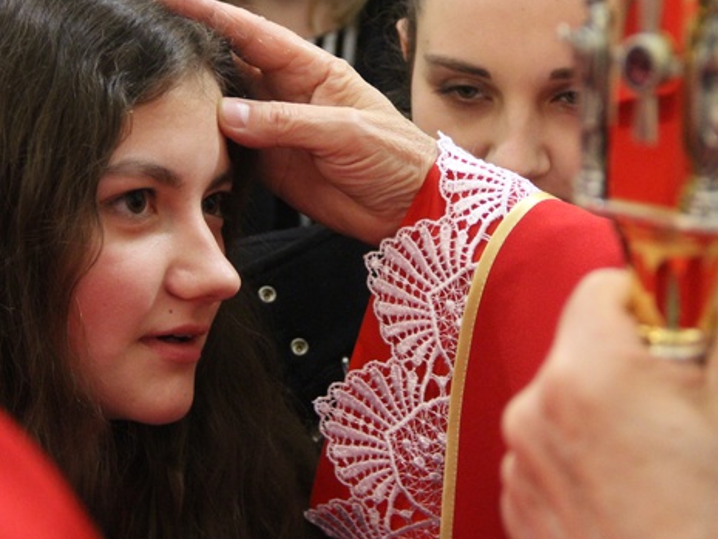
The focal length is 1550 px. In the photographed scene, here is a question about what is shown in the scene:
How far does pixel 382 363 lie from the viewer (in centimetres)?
187

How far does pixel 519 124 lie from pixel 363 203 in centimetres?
39

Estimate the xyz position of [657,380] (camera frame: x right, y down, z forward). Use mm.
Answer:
(183, 68, 954)

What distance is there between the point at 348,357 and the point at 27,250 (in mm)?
593

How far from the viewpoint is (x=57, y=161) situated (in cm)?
176

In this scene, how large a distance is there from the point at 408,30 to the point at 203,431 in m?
0.85

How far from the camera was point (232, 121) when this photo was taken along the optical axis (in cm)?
187

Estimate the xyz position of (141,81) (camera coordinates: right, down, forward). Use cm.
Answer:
(-25, -22, 180)

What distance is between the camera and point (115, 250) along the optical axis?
1769 mm

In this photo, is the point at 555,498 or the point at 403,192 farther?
the point at 403,192

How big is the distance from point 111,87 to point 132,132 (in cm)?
6

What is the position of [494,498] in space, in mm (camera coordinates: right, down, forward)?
(152, 255, 1740)

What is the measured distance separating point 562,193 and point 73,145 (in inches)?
34.1

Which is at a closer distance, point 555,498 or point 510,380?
point 555,498

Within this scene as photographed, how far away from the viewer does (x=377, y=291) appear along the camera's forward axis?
189 centimetres

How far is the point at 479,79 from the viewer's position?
229 centimetres

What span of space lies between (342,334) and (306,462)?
8.8 inches

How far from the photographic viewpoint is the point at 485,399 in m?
1.77

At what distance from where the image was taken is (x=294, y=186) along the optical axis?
80.6 inches

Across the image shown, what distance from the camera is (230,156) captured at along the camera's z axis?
6.42 ft

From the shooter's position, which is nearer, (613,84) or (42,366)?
(613,84)
